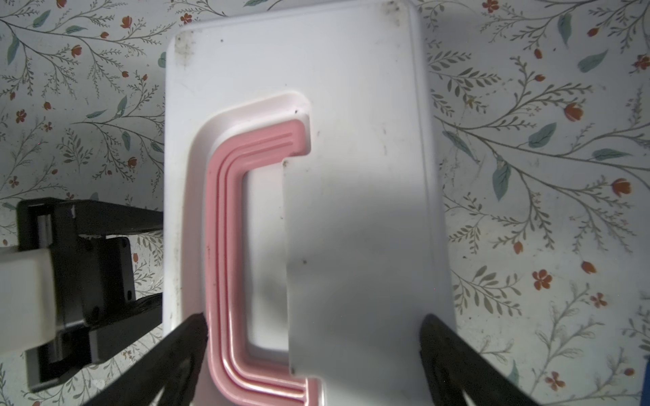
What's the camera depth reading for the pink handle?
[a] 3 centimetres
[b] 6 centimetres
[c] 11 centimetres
c
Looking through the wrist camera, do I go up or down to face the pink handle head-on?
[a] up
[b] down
b
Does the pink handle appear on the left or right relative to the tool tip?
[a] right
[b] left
b
